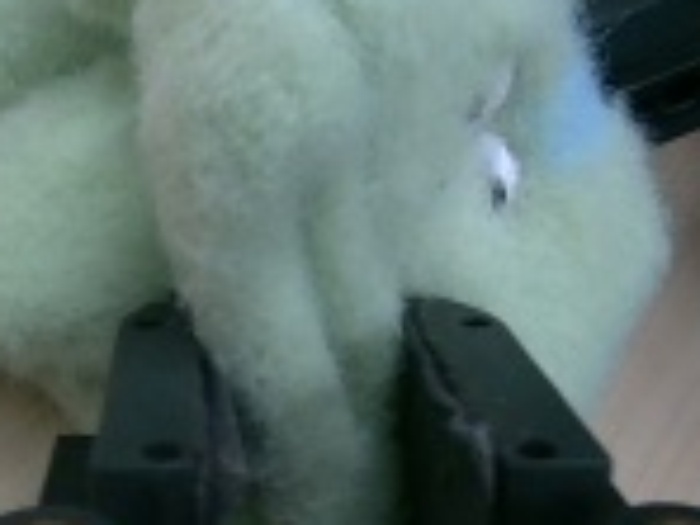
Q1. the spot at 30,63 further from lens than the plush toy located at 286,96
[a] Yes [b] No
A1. a

